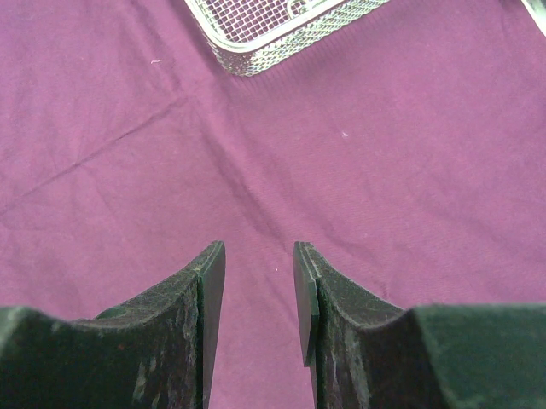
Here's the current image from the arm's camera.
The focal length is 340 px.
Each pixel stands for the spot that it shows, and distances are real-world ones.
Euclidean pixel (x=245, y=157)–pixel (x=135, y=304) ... 0.220m
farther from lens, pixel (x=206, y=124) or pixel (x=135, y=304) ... pixel (x=206, y=124)
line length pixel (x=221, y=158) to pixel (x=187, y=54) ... 0.095m
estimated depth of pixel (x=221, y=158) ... 0.289m
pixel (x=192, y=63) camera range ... 0.289m
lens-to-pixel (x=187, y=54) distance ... 0.289m
